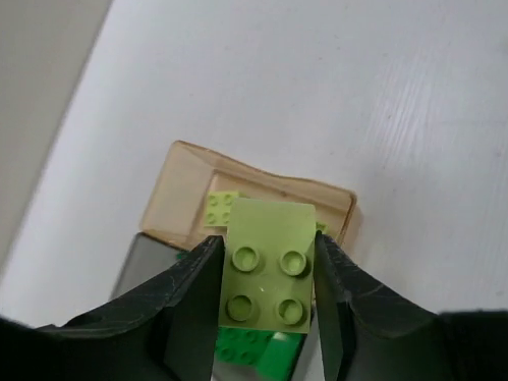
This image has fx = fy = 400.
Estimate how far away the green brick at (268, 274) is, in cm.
13.3
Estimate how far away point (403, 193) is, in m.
0.32
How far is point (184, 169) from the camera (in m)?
0.34
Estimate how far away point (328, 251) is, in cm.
12.0
